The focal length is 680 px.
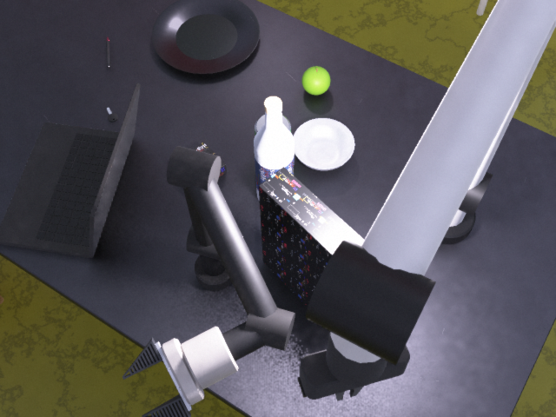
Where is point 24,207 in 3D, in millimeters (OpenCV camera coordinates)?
(-523, -3, 1406)

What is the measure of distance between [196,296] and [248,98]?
0.493m

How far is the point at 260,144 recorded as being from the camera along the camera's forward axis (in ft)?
4.092

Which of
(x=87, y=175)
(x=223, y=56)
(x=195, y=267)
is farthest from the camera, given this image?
(x=223, y=56)

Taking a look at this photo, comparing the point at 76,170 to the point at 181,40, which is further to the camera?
the point at 181,40

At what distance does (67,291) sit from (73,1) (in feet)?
2.604

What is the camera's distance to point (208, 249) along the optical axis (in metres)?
1.192

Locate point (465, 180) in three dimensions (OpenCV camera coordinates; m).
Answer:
(0.182, -0.027, 0.662)

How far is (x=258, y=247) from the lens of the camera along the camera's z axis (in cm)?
137.0

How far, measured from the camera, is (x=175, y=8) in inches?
66.09

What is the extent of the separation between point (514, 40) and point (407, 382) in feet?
2.357

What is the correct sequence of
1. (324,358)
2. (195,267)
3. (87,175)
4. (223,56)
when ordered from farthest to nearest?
(223,56) > (87,175) > (195,267) > (324,358)

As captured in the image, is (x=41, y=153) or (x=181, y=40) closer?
(x=41, y=153)

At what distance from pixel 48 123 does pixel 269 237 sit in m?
0.621

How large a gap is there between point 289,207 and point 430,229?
18.20 inches

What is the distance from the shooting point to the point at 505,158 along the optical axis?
1472mm

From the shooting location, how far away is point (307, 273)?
3.884 feet

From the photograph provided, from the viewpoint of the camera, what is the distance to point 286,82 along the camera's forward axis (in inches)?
62.19

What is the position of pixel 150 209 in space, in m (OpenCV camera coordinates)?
(-0.264, 0.003, 1.414)

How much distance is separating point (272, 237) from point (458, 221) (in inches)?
15.15

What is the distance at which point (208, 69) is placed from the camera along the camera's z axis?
1582 mm

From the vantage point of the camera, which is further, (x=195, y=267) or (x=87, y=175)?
(x=87, y=175)

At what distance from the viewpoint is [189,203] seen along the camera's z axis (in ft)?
3.505
